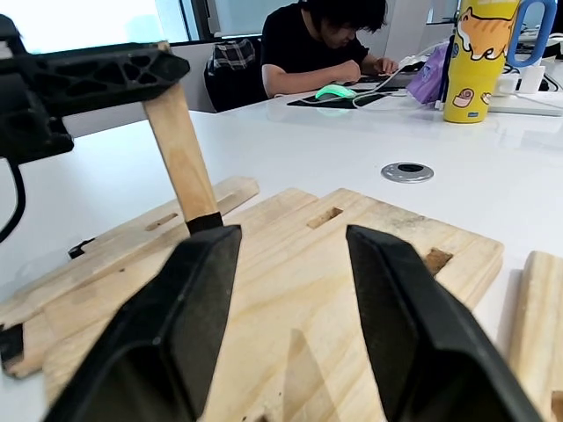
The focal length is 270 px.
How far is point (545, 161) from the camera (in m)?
0.320
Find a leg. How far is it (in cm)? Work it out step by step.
Position in the image: (182, 158)
Edge pixels: (167, 166), (200, 154)
Apparent span = sqrt((200 - 167)^2 + (166 - 154)^2) = 35 px
Physical span ≈ 2.4 cm
Distance = focal length * physical span / apparent span = 270 * 2.4 / 35 = 18.5 cm
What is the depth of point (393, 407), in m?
0.064
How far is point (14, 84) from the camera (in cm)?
11.4
